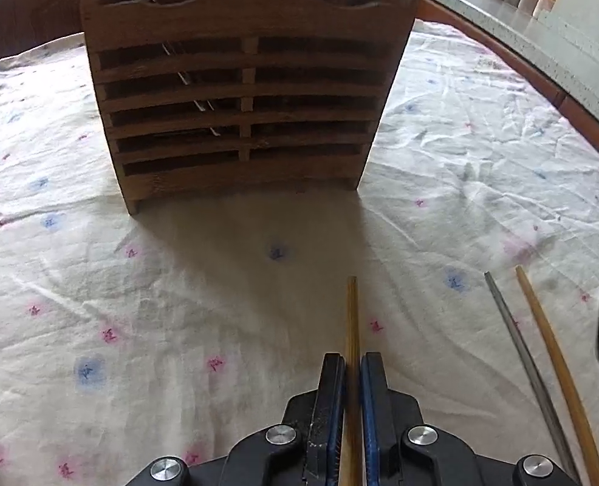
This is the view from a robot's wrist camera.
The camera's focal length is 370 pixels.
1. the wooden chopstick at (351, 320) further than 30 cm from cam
No
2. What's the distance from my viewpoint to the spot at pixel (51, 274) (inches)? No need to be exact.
Somewhere near 7 in.
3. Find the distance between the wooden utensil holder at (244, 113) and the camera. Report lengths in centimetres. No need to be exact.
Looks like 17 cm.
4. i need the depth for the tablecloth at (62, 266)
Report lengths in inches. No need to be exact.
The camera is 7 in from the tablecloth at (62, 266).
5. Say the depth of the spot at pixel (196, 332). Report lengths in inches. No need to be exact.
6 in, roughly.
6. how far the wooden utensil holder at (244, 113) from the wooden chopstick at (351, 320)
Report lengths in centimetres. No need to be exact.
roughly 11 cm
